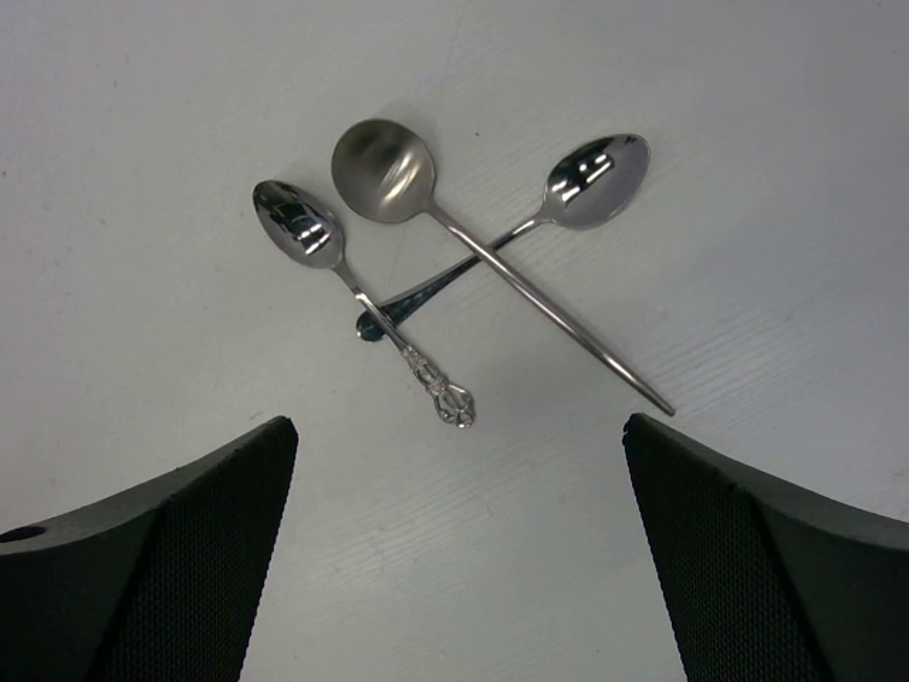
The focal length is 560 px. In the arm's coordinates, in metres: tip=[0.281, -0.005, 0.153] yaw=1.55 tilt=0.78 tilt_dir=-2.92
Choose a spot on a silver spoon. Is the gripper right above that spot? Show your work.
Silver spoon: pixel (598, 178)
Spot straight below the gripper: (526, 351)
Error right in the image ≈ 0.033 m
Error up in the image ≈ 0.083 m
Image right, in the arm's axes = (cos(yaw), sin(yaw)) = (cos(1.55), sin(1.55)) = (0.021, 1.000)
Image up, in the arm's axes = (-sin(yaw), cos(yaw)) = (-1.000, 0.021)
Move = error right × image right + error up × image up = 0.033 × (0.021, 1.000) + 0.083 × (-1.000, 0.021) = (-0.082, 0.035) m
New position = tip + move = (0.281, -0.005) + (-0.082, 0.035) = (0.199, 0.030) m
Length of the move = √((-0.082)² + 0.035²) = 0.089 m
Lined up (within 0.02 m)? 0.089 ≥ 0.02, so no
